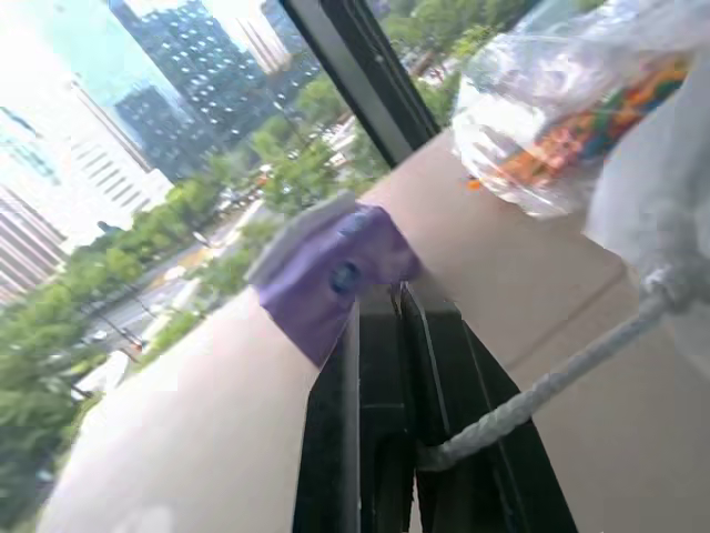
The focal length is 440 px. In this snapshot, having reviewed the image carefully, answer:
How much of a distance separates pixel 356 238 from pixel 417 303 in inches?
10.25

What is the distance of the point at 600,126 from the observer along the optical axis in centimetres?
28.9

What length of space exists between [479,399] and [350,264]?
0.275 m

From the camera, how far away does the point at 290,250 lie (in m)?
0.365

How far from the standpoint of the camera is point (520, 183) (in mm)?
311

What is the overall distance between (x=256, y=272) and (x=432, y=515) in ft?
1.017

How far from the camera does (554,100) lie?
31.7cm

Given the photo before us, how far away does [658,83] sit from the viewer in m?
0.278

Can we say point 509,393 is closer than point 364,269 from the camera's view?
Yes

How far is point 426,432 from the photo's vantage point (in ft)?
0.197

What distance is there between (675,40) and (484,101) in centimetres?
13.1

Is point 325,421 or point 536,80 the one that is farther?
point 536,80

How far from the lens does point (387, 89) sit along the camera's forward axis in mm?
768

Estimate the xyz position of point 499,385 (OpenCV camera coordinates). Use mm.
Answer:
(22, 17, 65)

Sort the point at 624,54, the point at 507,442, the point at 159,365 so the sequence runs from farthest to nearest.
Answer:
the point at 159,365 → the point at 624,54 → the point at 507,442

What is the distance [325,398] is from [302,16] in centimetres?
105.6

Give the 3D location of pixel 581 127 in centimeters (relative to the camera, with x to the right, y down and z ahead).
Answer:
(15.3, -9.6, 29.3)

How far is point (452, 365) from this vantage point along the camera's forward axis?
66mm

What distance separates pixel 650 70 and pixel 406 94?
1.724 ft

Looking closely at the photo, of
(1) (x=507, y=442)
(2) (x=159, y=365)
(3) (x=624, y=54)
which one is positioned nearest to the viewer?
(1) (x=507, y=442)

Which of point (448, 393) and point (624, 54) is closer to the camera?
point (448, 393)

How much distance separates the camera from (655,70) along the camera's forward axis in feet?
0.920

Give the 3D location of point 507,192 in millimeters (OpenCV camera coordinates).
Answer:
(112, -56, 318)
